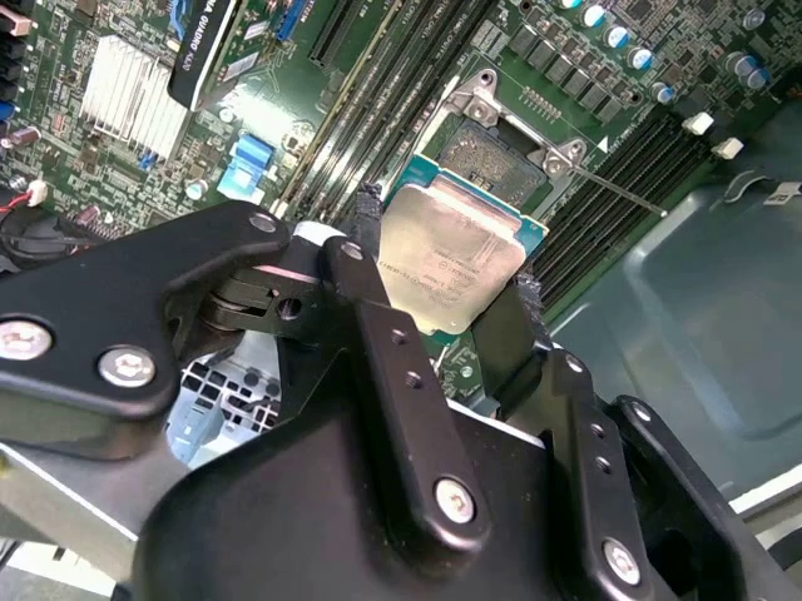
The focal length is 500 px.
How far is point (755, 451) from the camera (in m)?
0.160
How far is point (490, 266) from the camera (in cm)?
14.5
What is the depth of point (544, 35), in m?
0.213
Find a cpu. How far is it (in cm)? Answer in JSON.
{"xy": [450, 257], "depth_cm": 14.3}
